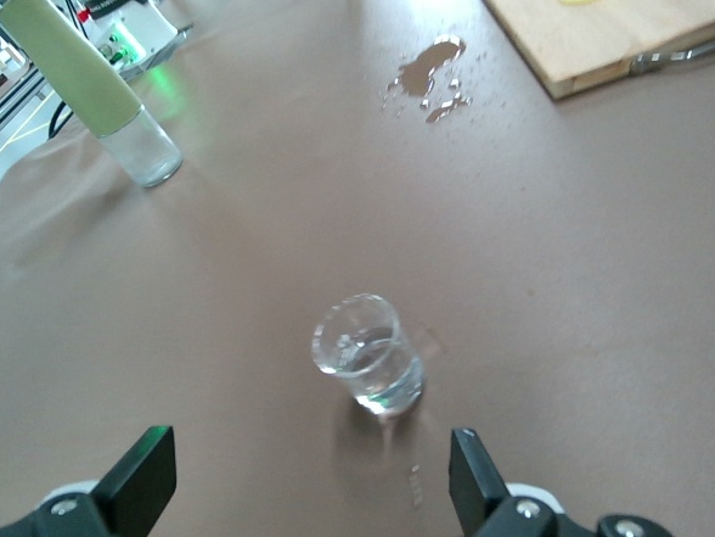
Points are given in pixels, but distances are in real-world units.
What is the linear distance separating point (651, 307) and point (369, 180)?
0.827 ft

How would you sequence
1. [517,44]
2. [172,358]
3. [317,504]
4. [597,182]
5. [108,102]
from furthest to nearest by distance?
1. [108,102]
2. [517,44]
3. [172,358]
4. [597,182]
5. [317,504]

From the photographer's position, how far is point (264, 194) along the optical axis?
1.596 ft

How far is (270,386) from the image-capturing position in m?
0.320

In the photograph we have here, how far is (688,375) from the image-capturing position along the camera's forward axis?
0.750 feet

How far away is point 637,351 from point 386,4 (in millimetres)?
654

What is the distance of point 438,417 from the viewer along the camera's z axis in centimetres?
26.2

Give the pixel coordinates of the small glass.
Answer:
[367, 353]

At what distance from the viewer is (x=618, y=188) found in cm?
31.9

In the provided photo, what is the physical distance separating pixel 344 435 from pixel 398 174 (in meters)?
0.237

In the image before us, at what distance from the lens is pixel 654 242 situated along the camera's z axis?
0.282m

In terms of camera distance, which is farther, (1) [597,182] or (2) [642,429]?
(1) [597,182]

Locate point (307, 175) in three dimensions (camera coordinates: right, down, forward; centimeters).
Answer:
(-5.2, -9.4, 47.9)

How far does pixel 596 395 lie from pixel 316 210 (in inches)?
10.92

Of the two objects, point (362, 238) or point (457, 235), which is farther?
point (362, 238)

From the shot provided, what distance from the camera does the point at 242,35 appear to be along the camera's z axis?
893mm

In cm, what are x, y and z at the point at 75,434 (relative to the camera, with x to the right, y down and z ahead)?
(-22.1, 13.0, 36.2)

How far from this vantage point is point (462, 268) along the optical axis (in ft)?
1.066
